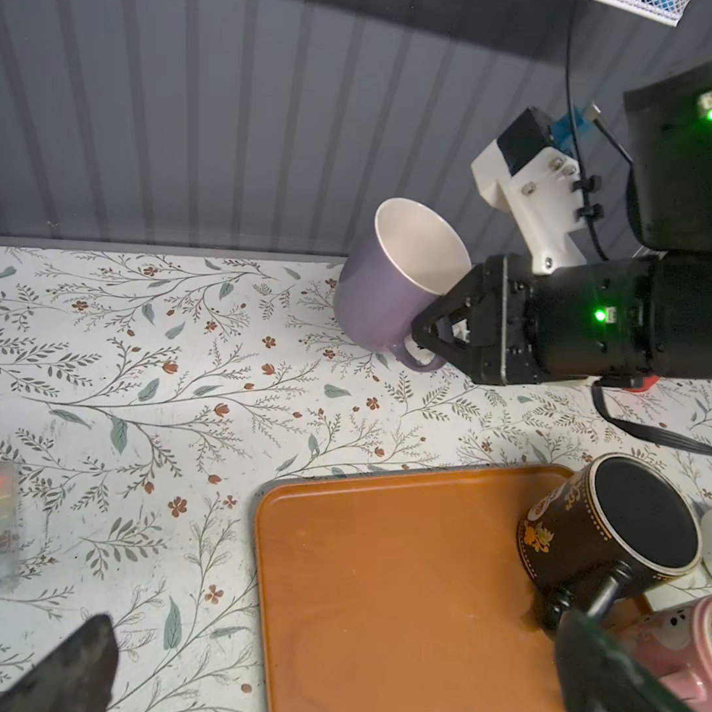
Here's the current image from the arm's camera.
**Nudging the pink mug at x=709, y=646 so it sits further from the image's vertical centre line means moving it which way, left or right?**
right

**To push the lavender mug at x=372, y=312 toward the pink mug at x=709, y=646, which side of the lavender mug at x=372, y=312 does my hand go on, left or right, from the camera's view?**
left

**Shifting the gripper to the camera's right: is that moving closer to the black mug at x=608, y=534?**
yes

**Would the test x > width / 2 evaluate to true for the black mug at x=608, y=534?**
yes

**If this photo were rotated 180 degrees, which would then sit nearer the top edge, the lavender mug at x=372, y=312 or the pink mug at x=709, y=646?**
the pink mug

